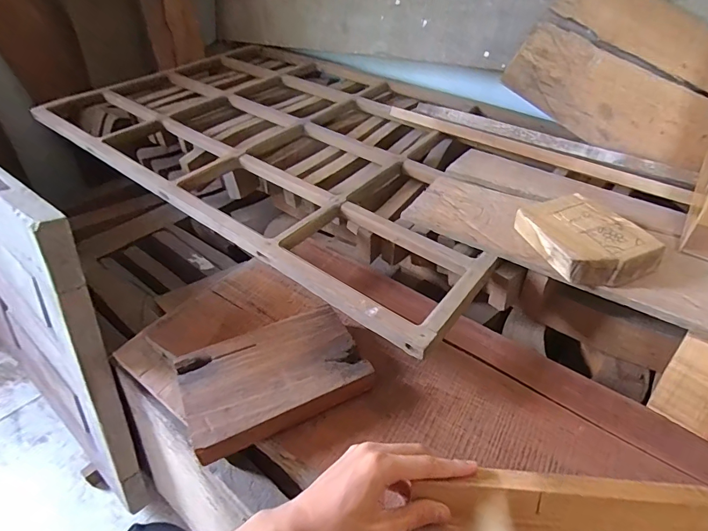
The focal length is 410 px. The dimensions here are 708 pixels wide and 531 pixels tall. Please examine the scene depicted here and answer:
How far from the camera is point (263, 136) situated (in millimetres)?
949

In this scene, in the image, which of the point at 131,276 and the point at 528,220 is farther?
the point at 131,276

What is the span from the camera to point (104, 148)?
911 mm

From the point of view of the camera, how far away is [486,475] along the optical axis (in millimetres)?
346

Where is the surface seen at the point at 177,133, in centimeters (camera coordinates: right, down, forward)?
(-40.3, -30.6, 97.5)

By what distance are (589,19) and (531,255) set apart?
522mm

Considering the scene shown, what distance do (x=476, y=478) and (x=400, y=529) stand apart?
77 millimetres

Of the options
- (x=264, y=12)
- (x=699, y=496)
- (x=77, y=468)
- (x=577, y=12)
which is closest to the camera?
(x=699, y=496)

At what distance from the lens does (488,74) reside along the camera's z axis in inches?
37.45

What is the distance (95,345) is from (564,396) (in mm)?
723

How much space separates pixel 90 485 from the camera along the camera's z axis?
2.984 ft

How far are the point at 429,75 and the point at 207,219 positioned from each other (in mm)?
696

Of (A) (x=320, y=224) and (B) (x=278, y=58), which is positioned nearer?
(A) (x=320, y=224)

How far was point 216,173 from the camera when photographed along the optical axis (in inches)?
33.77

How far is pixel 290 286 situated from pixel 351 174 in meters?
0.293

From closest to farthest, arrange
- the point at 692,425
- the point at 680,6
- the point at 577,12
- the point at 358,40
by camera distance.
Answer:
the point at 692,425, the point at 680,6, the point at 577,12, the point at 358,40

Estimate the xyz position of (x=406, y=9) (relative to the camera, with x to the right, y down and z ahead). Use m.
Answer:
(0.133, -0.633, 0.997)

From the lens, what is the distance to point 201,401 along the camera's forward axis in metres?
0.502

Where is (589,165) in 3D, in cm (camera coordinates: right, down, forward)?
(43.0, -18.2, 70.6)

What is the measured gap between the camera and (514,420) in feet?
1.653

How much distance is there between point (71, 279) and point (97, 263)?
54.8cm

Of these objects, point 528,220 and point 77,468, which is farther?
point 77,468

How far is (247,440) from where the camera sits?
483 mm
